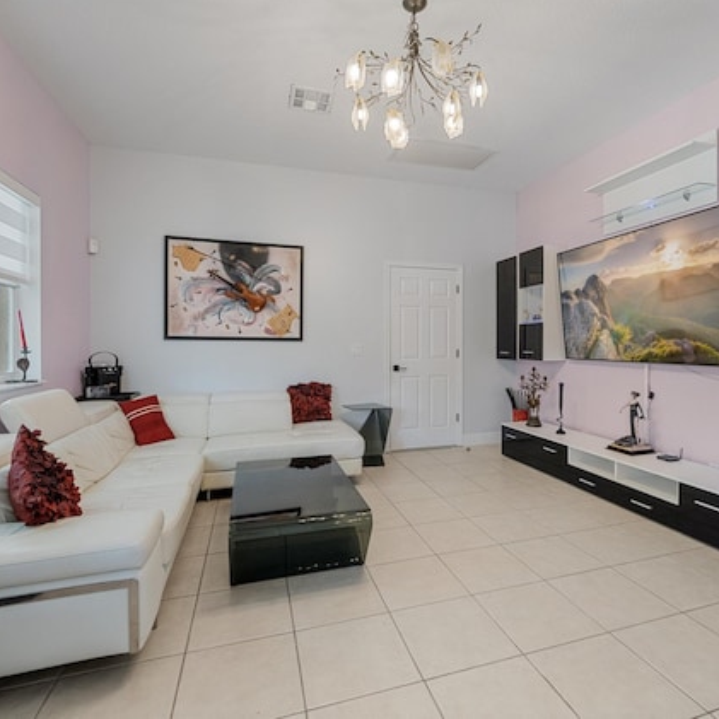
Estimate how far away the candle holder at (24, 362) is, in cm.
305.7
